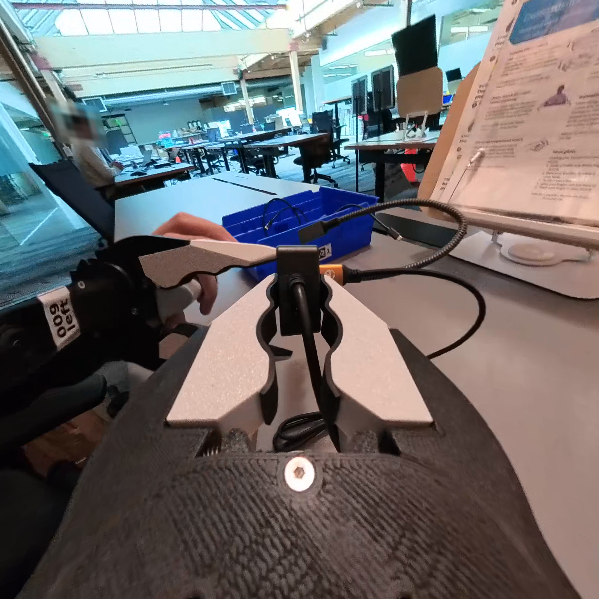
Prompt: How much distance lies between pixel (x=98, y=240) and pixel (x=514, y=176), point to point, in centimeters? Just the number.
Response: 431.5

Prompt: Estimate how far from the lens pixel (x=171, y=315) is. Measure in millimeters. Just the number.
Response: 211

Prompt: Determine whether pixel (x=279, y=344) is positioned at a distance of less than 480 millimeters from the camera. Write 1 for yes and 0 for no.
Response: 1

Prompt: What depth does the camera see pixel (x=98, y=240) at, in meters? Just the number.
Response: 3.384

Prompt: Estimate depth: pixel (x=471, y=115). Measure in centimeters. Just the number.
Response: 38.8

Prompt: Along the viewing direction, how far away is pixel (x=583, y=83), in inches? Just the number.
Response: 11.8

